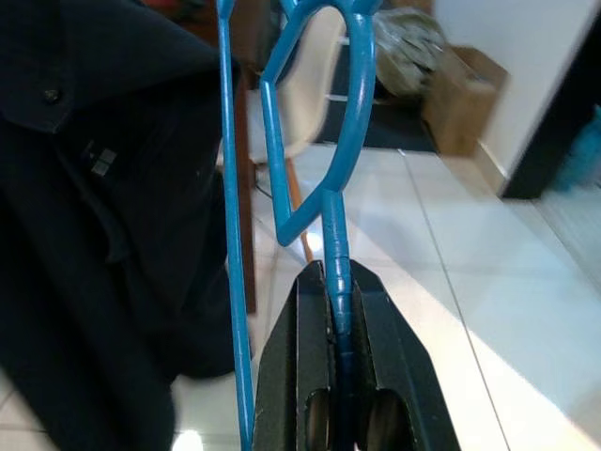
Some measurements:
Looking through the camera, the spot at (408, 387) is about 6.5 cm away.
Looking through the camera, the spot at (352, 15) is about 9.6 cm away.
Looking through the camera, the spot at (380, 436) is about 6.7 cm away.
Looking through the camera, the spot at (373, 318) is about 7.7 cm away.
